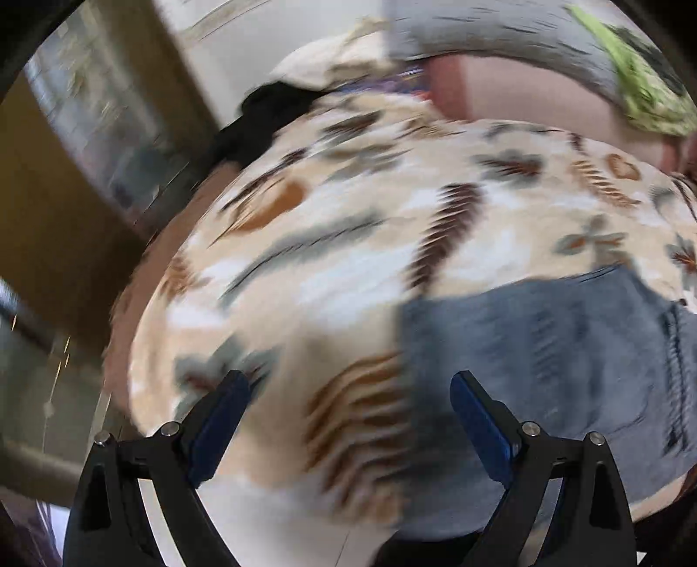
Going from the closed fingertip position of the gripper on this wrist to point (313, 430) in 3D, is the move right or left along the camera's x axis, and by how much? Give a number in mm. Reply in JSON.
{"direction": "left", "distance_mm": 28}

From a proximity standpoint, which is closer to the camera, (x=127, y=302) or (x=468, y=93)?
(x=127, y=302)

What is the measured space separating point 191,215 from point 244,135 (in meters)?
0.239

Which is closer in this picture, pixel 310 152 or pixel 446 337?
pixel 446 337

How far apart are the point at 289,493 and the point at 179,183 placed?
3.481ft

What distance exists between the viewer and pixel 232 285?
316 millimetres

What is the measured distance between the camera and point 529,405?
0.133 meters

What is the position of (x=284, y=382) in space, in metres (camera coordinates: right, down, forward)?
(-0.057, 0.075, 0.229)

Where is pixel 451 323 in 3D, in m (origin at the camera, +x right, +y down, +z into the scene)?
(0.075, 0.017, 0.180)

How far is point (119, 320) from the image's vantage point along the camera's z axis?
1.112ft

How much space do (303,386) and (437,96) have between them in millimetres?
670

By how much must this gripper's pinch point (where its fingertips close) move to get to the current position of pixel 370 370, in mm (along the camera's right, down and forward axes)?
(19, 24, 86)

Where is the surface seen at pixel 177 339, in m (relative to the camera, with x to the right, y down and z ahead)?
(-0.218, 0.051, 0.290)

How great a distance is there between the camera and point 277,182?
0.378 meters

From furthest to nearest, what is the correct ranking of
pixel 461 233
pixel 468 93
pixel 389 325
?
pixel 468 93, pixel 461 233, pixel 389 325

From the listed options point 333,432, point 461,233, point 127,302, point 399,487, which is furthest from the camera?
point 127,302

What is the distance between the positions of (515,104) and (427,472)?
2.329ft

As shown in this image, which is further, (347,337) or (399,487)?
(347,337)

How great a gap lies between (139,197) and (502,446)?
107.0 cm

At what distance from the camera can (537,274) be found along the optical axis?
230 mm

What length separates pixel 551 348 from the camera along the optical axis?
14.4cm

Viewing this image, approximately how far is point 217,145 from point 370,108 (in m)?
0.379

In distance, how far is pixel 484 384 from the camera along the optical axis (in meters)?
0.149

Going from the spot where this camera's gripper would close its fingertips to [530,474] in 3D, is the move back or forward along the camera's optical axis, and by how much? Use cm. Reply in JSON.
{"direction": "back", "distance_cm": 8.4}

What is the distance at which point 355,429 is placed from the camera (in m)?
0.194

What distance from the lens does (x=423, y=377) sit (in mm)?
177

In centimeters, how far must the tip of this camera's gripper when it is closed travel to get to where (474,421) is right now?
6.7
